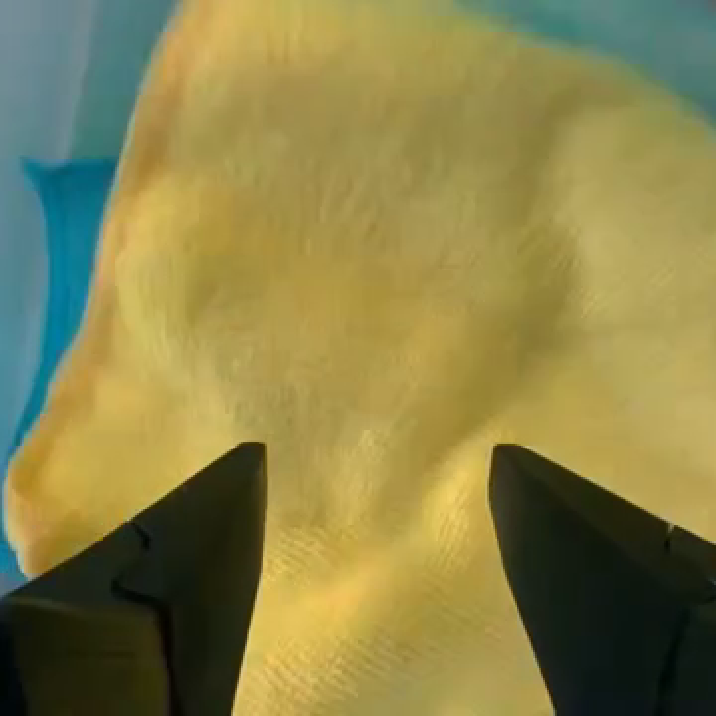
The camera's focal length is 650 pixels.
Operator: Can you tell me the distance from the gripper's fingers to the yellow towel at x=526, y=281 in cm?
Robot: 5.2 centimetres
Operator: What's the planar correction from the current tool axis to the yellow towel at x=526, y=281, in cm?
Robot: 3.0 centimetres to the right; 2.6 centimetres up
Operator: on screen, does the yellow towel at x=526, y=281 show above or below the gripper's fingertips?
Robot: above
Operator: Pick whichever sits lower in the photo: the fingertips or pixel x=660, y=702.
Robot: pixel x=660, y=702
